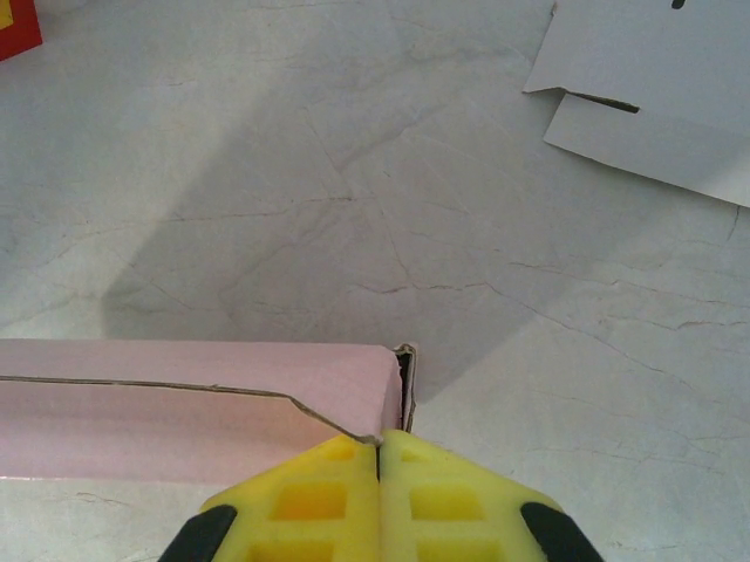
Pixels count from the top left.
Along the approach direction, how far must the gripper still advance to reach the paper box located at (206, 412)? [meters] 0.012
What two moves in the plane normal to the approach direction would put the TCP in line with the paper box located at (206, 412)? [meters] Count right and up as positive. (-0.038, 0.000)
